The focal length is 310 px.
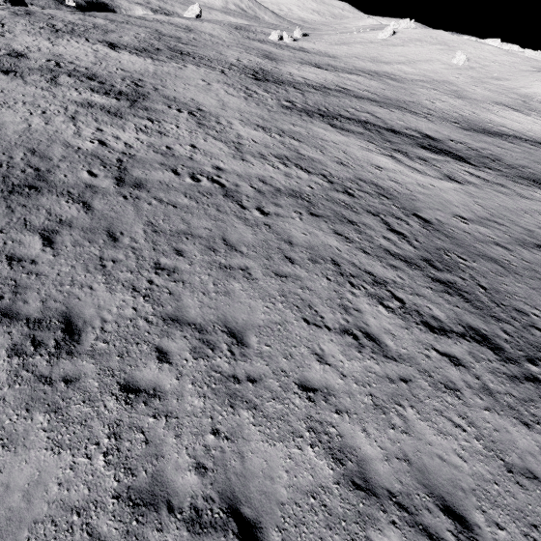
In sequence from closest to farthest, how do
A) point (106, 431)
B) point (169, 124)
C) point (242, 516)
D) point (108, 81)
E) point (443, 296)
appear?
point (242, 516), point (106, 431), point (443, 296), point (169, 124), point (108, 81)

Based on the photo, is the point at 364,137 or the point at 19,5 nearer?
the point at 364,137

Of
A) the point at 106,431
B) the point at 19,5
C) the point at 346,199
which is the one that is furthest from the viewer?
the point at 19,5

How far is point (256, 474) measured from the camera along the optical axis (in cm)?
608

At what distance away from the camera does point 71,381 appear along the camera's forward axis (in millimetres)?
6631

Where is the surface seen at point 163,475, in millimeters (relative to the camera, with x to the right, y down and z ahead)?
(-1999, 3816, 5727)

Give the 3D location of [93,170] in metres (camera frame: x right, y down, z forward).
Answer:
(-8.15, -4.59, 13.71)

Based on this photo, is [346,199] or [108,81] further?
[108,81]

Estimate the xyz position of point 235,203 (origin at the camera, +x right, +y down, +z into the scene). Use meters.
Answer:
(-1.63, -3.06, 13.93)

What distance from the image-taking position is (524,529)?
6.36m

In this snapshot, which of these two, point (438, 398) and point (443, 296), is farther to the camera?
point (443, 296)

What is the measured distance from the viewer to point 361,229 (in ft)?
47.0

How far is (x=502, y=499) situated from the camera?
22.0ft

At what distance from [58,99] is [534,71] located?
87.8m

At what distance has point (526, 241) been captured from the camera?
16792 mm

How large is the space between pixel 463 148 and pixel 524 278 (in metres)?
21.7

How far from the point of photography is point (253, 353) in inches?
321

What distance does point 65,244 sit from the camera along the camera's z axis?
9755 millimetres

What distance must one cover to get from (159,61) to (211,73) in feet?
21.9

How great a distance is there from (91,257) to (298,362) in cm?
717

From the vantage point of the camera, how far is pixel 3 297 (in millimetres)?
7832

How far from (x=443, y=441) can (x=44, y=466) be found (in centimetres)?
832

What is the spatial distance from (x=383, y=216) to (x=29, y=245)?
14.8 meters
